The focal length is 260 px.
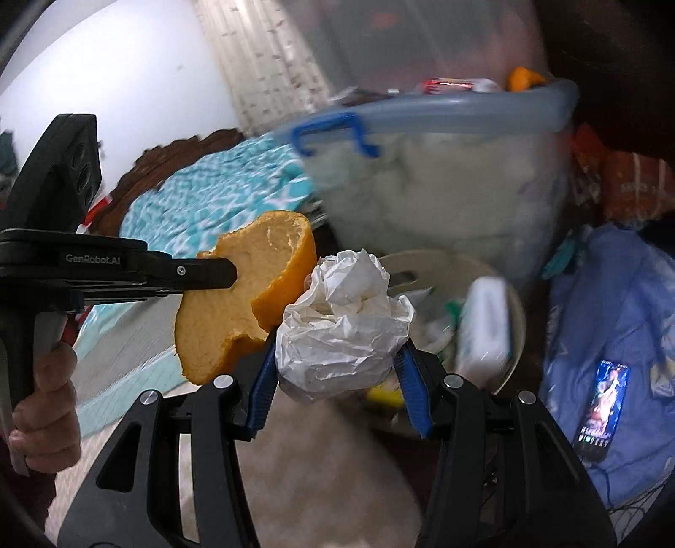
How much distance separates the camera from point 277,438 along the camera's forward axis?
6.59 inches

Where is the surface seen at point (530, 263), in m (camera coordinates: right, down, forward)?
(0.252, -0.009, 0.272)

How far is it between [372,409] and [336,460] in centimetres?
5.0

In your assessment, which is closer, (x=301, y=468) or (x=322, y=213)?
(x=301, y=468)

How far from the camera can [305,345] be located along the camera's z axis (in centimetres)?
9.5

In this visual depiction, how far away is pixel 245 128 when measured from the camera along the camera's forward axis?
6.807 ft

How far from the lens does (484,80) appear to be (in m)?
0.168

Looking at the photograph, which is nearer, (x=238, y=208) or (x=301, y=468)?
(x=301, y=468)

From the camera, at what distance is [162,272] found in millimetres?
115

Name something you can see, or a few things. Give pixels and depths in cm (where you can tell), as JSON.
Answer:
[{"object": "bin", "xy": [519, 312], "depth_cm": 19.3}, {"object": "lit phone", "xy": [603, 405]}]

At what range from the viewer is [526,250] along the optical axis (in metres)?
0.244

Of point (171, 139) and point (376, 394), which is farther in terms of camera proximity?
point (171, 139)

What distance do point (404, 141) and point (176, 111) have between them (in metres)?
2.459

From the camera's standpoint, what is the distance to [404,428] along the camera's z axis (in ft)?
0.529

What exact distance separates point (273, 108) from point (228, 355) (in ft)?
6.146

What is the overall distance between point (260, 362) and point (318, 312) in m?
0.032

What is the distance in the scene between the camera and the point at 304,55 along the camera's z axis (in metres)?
1.010

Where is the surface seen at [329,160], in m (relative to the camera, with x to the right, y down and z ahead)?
(-0.012, -0.167, 0.370)
